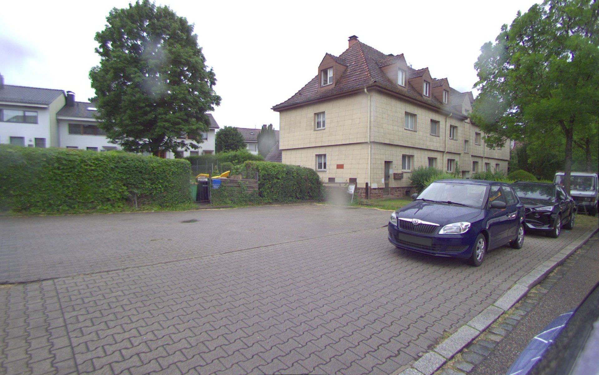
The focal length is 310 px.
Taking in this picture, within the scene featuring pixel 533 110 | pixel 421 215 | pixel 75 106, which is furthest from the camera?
pixel 75 106

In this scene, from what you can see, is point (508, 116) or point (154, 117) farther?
point (154, 117)

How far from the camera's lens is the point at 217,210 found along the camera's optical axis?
12416mm

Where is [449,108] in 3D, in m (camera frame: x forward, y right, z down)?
(22.92, 11.36, -5.36)

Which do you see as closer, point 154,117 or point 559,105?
point 559,105

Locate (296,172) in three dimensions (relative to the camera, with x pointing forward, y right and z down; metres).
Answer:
(17.30, 0.07, -0.59)

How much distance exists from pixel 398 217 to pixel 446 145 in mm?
20721

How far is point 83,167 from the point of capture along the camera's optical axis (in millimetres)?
10512

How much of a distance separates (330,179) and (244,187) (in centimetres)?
686

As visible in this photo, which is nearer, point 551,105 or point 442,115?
point 551,105

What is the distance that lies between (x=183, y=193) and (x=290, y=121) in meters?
11.4

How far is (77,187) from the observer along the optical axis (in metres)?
10.4

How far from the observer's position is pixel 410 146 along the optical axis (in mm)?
20313

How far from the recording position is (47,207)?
388 inches

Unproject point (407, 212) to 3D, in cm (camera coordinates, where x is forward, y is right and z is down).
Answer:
(570, 206, 50)

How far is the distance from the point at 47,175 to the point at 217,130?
43910 mm

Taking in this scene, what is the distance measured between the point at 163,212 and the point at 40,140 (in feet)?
104

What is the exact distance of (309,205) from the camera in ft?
52.2

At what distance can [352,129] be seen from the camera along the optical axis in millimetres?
18264

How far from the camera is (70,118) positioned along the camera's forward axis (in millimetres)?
36258

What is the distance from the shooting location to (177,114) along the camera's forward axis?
84.1ft

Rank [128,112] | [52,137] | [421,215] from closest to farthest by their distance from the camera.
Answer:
[421,215] < [128,112] < [52,137]

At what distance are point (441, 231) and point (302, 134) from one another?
16.8 metres
